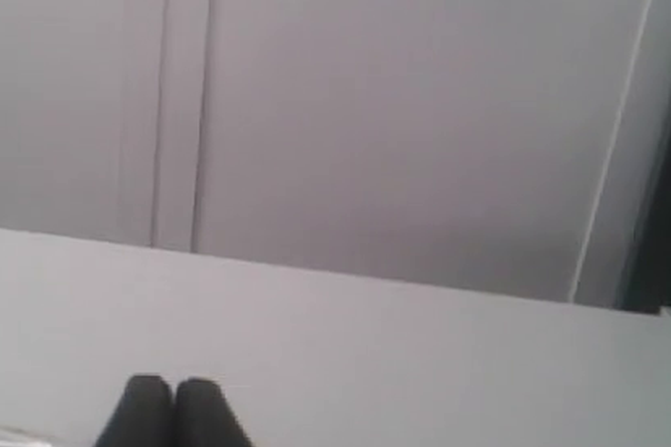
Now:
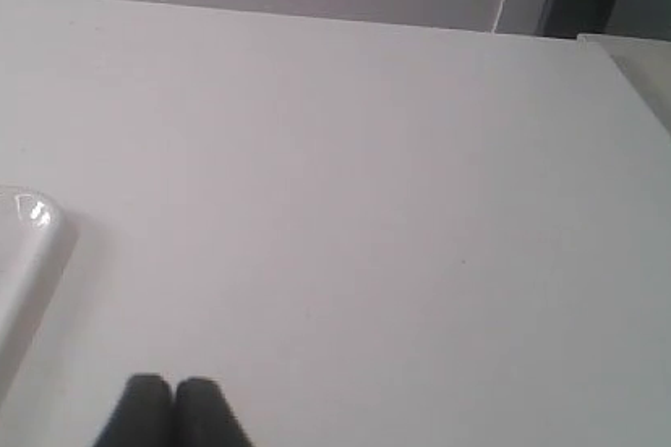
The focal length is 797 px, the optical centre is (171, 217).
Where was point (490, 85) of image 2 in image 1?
[569, 359]
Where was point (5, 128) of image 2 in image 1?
[95, 383]
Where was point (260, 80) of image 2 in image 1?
[338, 343]
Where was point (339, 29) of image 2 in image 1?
[414, 295]
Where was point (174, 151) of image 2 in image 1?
[255, 414]
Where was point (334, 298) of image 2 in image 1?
out of view
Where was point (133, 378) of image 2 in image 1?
on the gripper
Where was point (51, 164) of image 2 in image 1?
hidden
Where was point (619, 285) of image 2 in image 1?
out of view
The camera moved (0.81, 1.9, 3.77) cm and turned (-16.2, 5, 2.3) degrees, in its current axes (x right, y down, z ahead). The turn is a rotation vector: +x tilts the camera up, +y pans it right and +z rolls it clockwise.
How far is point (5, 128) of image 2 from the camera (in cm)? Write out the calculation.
Same point in image 1: (95, 383)
Lens distortion: small
With the camera's turn undone = (95, 383) rotated by (16.2, -5, -2.3) degrees = (28, 160)
Parallax in y = 160 − 128 = 32 px
Pixels from centre = 160 − 217 = -57 px
Depth = (focal length × move down − pixels from centre × move ahead) / parallax = (797 × 1.9 − (-57) × 3.77) / 32 = (1514.3 − (-214.89)) / 32 = 1729.19 / 32 = 54.0 cm
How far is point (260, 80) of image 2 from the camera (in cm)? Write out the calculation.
Same point in image 1: (338, 343)
Lens distortion: small
With the camera's turn undone = (338, 343) rotated by (16.2, -5, -2.3) degrees = (266, 111)
Parallax in y = 111 − 80 = 31 px
Pixels from centre = 111 − 217 = -106 px
Depth = (focal length × move down − pixels from centre × move ahead) / parallax = (797 × 1.9 − (-106) × 3.77) / 31 = (1514.3 − (-399.62)) / 31 = 1913.92 / 31 = 61.7 cm
